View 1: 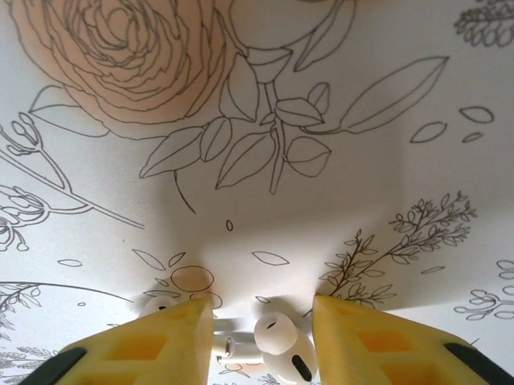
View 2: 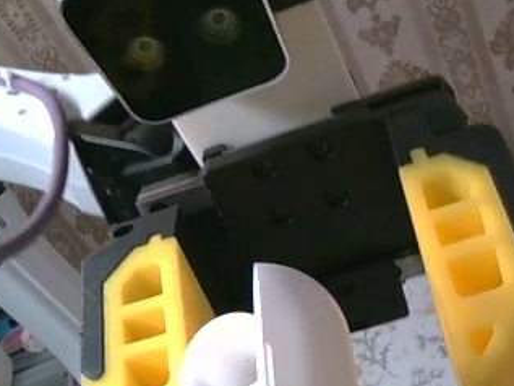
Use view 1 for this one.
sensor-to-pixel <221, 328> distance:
4.1in
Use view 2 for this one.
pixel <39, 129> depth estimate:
13.2in
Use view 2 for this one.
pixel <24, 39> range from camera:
29.3in
